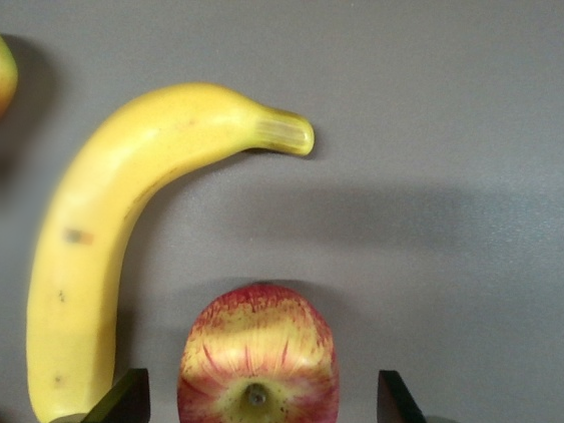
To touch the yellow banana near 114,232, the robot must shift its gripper 6.4 cm left, 6.7 cm up and 0.9 cm forward.
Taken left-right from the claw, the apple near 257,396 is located 0.1 cm left.
